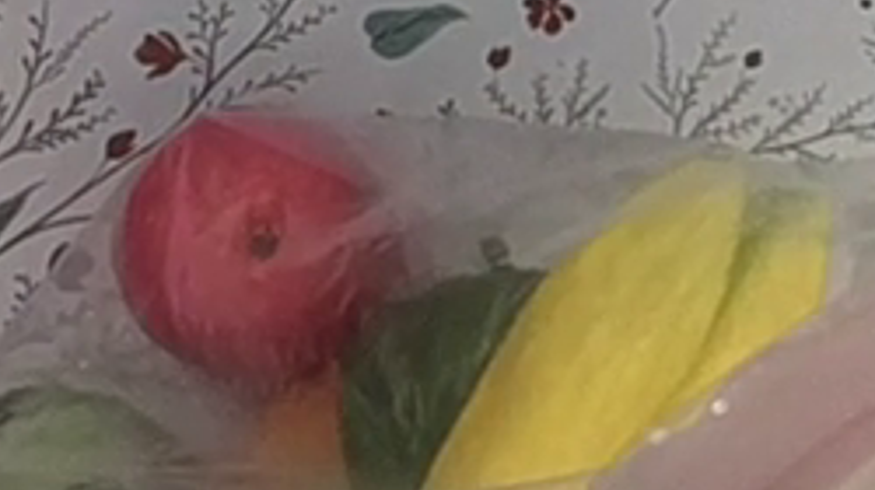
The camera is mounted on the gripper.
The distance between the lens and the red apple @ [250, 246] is 27.9 centimeters.
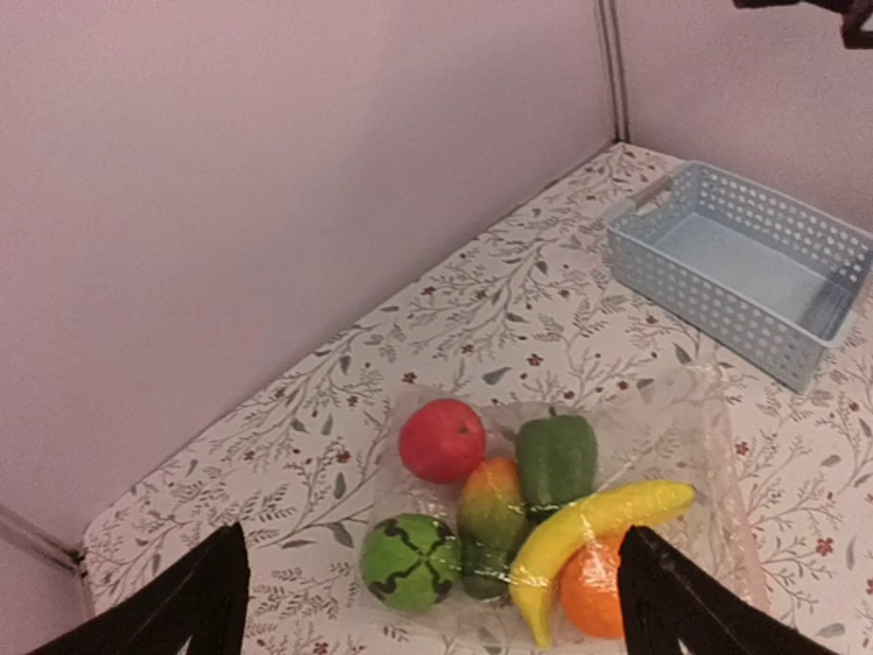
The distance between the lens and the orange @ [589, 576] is 26.3 centimeters.
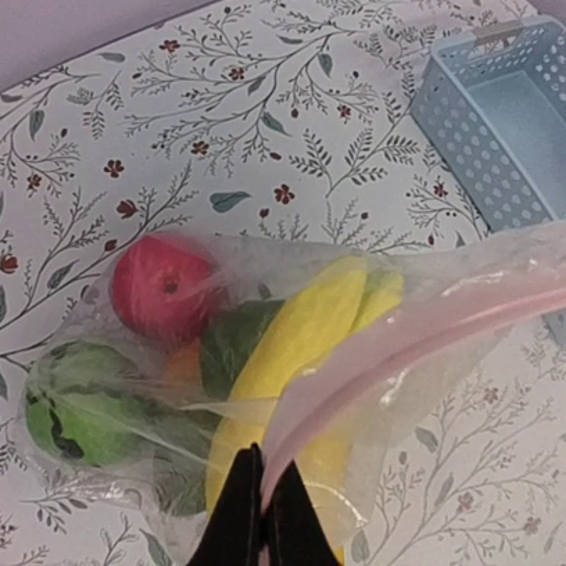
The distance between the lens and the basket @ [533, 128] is 44.7 centimeters.
